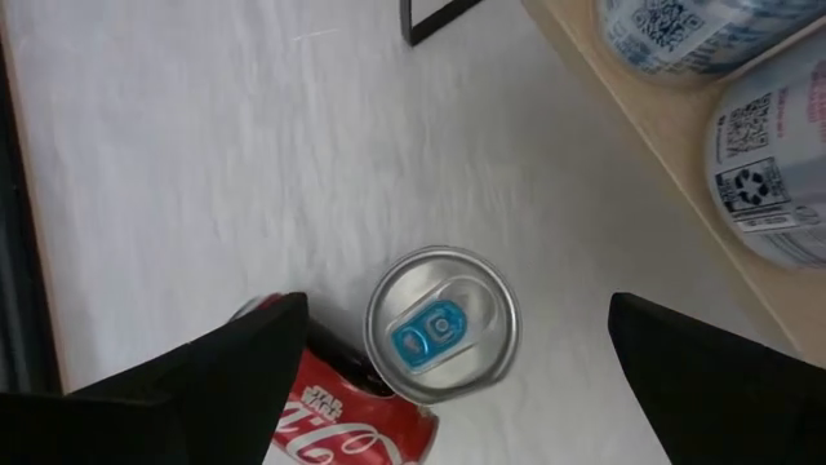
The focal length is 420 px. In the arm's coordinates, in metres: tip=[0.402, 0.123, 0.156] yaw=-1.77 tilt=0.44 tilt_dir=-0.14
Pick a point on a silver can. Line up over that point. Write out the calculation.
Silver can: at (443, 324)
Where the gripper would land: (450, 302)
Offset right in the picture ≈ -0.003 m
Offset up in the picture ≈ -0.008 m
Picture right, in the arm's axes = (cos(yaw), sin(yaw)) = (cos(-1.77), sin(-1.77)) = (-0.198, -0.980)
Picture up, in the arm's axes = (-sin(yaw), cos(yaw)) = (0.980, -0.198)
Move = offset right × picture right + offset up × picture up = -0.003 × (-0.198, -0.980) + (-0.008) × (0.980, -0.198) = (-0.007, 0.005) m
New position = tip + move = (0.402, 0.123) + (-0.007, 0.005) = (0.395, 0.128) m
Length of the move = √((-0.007)² + 0.005²) = 0.009 m
Lined up to begin with (within 0.02 m)? 0.009 < 0.02, so yes
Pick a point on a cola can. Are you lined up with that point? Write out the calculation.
Cola can: at (349, 424)
Where the gripper would land: (450, 302)
Offset right in the picture ≈ -0.047 m
Offset up in the picture ≈ -0.062 m
Picture right, in the arm's axes = (cos(yaw), sin(yaw)) = (cos(-1.77), sin(-1.77)) = (-0.198, -0.980)
Picture up, in the arm's axes = (-sin(yaw), cos(yaw)) = (0.980, -0.198)
Move = offset right × picture right + offset up × picture up = -0.047 × (-0.198, -0.980) + (-0.062) × (0.980, -0.198) = (-0.051, 0.058) m
New position = tip + move = (0.402, 0.123) + (-0.051, 0.058) = (0.351, 0.181) m
Length of the move = √((-0.051)² + 0.058²) = 0.077 m
Lined up (within 0.02 m)? 0.077 ≥ 0.02, so no
